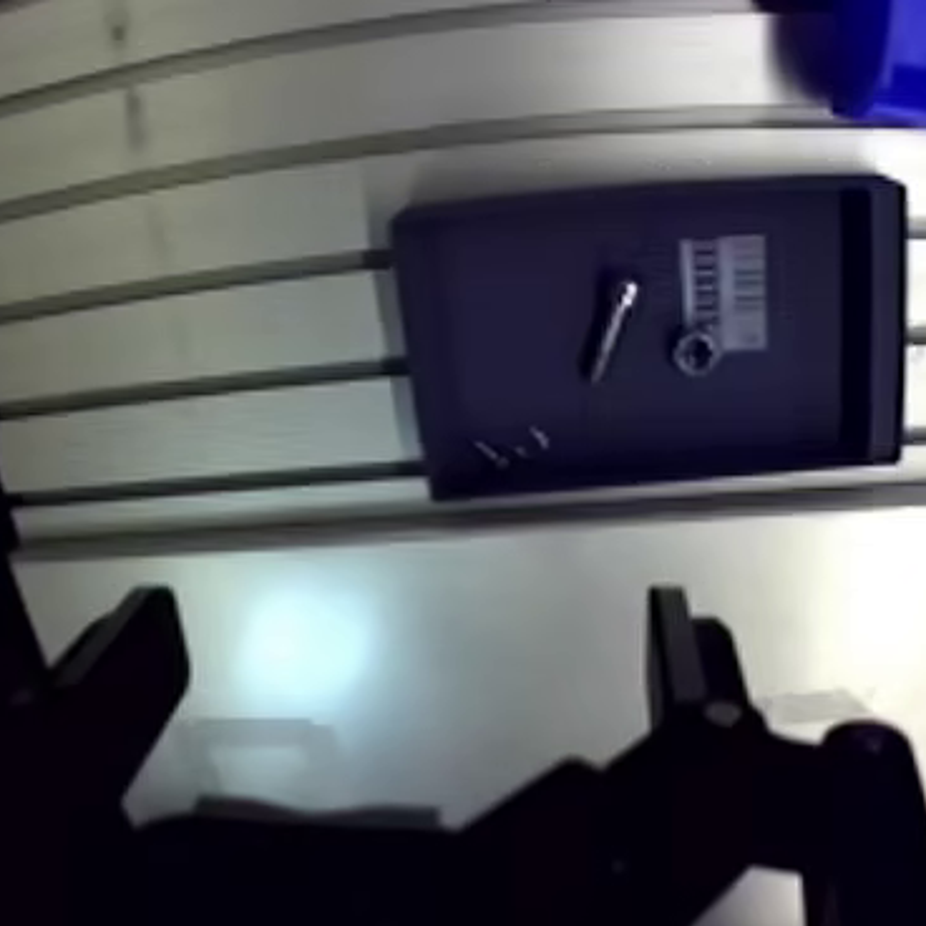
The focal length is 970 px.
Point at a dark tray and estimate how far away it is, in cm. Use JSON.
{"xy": [512, 265], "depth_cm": 39.8}
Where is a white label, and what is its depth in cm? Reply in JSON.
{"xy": [723, 265], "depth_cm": 39.8}
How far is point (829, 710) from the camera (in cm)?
49.4
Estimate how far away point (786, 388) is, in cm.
42.3
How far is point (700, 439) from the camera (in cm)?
43.3
